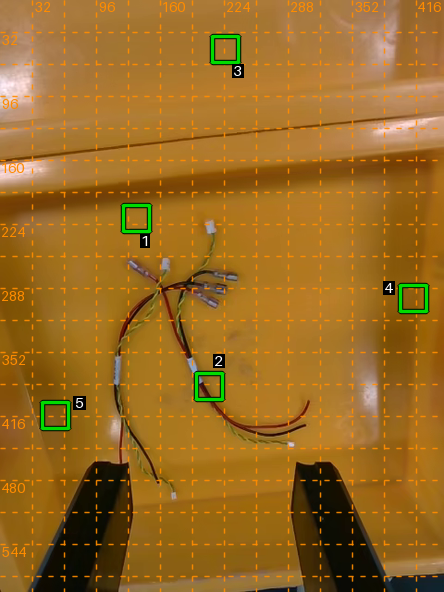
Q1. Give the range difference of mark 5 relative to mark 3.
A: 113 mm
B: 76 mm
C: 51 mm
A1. B

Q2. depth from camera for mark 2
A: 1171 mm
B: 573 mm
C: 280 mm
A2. C

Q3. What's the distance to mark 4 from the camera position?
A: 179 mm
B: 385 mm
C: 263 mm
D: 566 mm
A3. C

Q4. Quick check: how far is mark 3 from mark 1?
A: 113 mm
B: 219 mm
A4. A

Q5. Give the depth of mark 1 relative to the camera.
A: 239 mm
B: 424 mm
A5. A

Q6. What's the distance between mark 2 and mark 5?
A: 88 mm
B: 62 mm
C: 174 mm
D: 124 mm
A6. D

